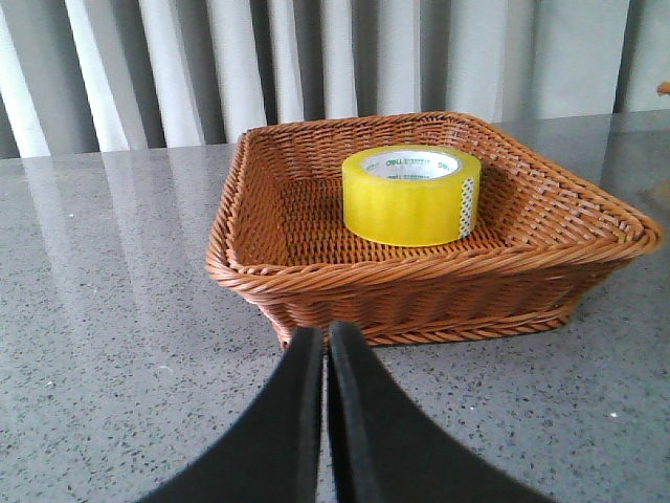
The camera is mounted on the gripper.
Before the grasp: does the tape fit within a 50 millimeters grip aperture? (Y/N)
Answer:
N
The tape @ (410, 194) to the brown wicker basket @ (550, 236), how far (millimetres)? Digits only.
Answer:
99
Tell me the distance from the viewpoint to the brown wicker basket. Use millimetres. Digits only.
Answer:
352
